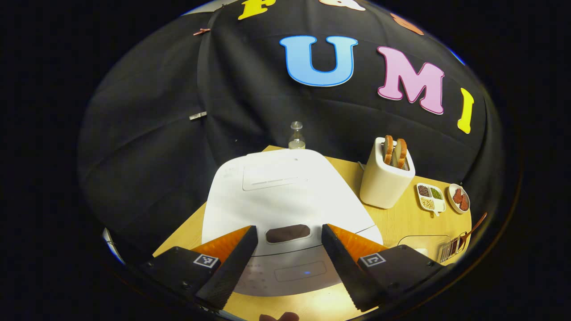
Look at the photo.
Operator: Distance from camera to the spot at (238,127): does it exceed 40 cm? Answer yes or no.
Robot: Yes.
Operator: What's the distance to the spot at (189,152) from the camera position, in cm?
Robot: It's about 69.6 cm away.
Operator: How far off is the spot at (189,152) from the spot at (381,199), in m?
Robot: Looks like 0.928 m.
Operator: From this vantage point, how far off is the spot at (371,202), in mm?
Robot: The depth is 352 mm.
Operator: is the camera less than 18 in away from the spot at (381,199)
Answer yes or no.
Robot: Yes.
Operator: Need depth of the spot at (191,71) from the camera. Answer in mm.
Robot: It's 494 mm away.
